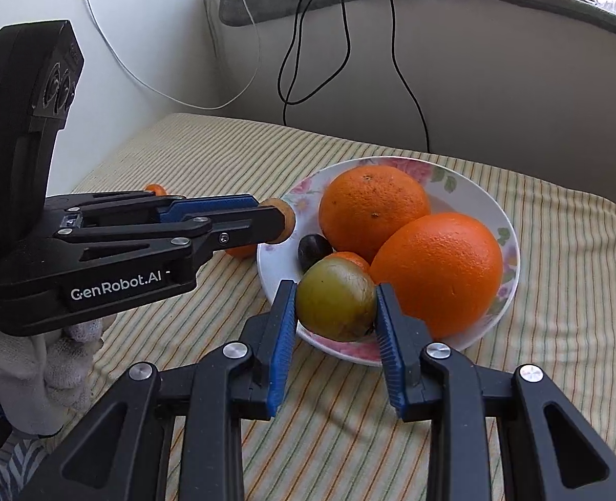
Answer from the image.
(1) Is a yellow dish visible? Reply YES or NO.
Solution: NO
(2) How do the spot at column 442, row 276 and the spot at column 238, row 26 compare, which is closer to the camera?
Solution: The spot at column 442, row 276
(3) Point to the green fruit, then give the depth in mm.
Solution: column 336, row 300, 105 mm
(4) Which is farther away in this picture, the spot at column 197, row 89 or the spot at column 215, row 287?
Solution: The spot at column 197, row 89
